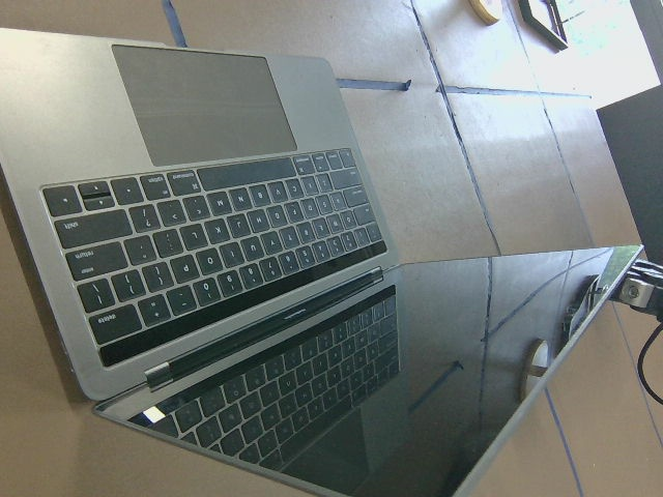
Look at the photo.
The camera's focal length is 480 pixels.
**Question:** From this vantage point, how far off is pixel [91, 475] in millimetres? A rough figure will do. Just the number.
**Answer:** 253

**Question:** Tell me whether pixel [160, 267] is closer to the camera than pixel [557, 246].
**Answer:** yes

**Question:** When you look at this photo, can you tell me which of the two, pixel [18, 134] or pixel [584, 478], is positioned farther away from the camera that took it?
**Answer:** pixel [584, 478]

